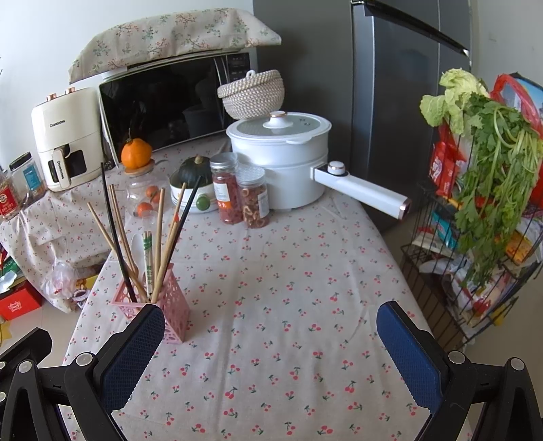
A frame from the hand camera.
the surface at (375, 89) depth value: 554 mm
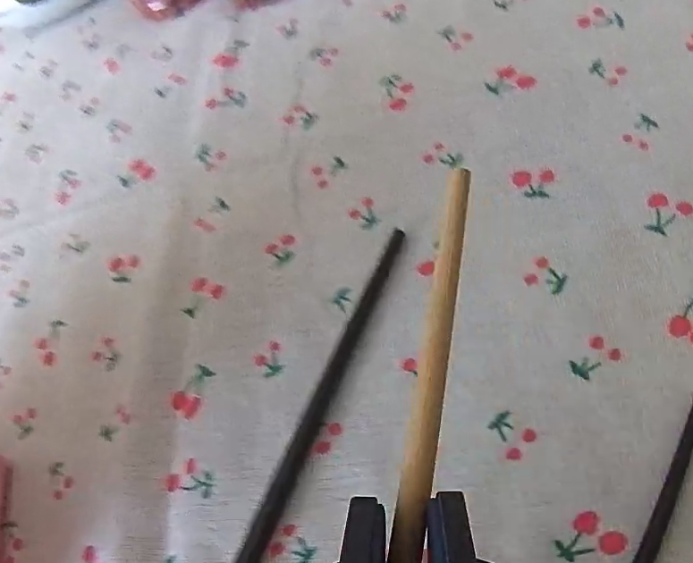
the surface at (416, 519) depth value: 116 mm
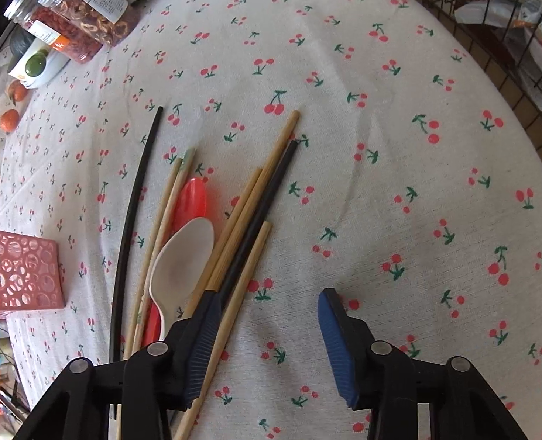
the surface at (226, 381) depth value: 136 mm
